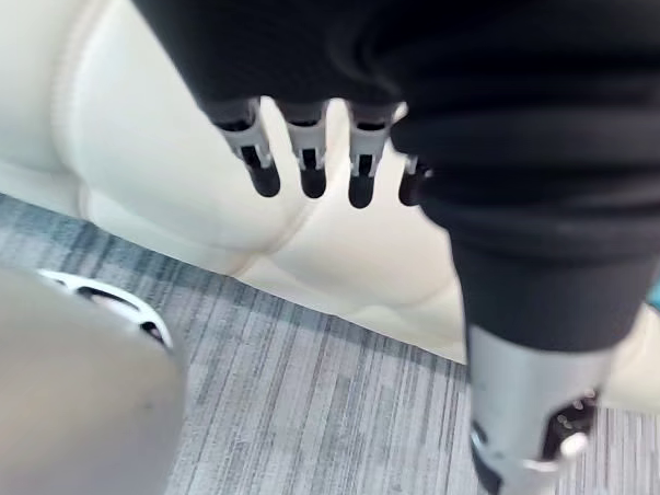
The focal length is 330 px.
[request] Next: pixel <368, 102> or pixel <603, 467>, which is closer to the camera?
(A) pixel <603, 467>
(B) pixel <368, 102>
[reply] B
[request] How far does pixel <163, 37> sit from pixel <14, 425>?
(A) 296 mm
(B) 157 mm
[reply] B
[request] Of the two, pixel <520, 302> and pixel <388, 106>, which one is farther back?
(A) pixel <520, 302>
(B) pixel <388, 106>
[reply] B
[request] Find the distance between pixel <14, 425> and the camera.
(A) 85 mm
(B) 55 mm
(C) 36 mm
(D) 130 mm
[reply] D
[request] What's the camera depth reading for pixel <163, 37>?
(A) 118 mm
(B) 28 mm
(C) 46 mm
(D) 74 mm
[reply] D
